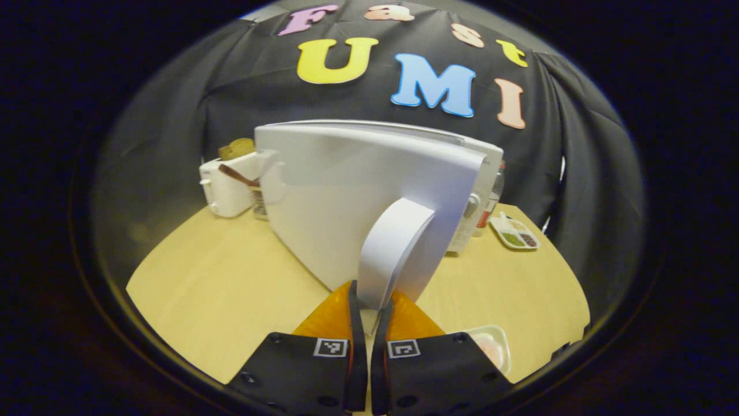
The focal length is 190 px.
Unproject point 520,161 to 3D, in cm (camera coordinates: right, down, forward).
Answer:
(75.3, -28.5, 66.1)

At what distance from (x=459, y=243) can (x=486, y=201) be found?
120 millimetres

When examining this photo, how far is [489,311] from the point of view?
23.7 cm

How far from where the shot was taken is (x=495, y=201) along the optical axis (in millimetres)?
387

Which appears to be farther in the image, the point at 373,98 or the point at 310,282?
the point at 373,98

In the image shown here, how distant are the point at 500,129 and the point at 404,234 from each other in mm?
917

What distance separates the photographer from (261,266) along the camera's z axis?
0.297m

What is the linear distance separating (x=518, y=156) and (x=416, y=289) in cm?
95.3

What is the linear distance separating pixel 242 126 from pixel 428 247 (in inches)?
36.04

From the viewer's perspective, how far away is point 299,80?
0.537 m

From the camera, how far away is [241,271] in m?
0.269

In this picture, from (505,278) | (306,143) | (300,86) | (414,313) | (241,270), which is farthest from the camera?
(300,86)

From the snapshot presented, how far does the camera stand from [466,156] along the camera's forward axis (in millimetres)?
78

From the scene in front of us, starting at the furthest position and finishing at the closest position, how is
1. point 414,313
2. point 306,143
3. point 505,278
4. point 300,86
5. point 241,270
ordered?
point 300,86, point 505,278, point 241,270, point 306,143, point 414,313

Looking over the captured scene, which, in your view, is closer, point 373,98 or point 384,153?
point 384,153

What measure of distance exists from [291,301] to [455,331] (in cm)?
27.1

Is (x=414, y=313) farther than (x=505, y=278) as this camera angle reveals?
No

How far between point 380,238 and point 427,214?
0.094 feet

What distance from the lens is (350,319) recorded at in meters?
0.090

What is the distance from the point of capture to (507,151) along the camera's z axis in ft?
2.170

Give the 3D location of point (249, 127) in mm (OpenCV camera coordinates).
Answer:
(-541, -428, 610)

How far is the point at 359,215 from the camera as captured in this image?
0.444 feet

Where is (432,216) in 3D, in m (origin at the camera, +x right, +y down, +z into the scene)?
(0.033, 0.003, 0.095)
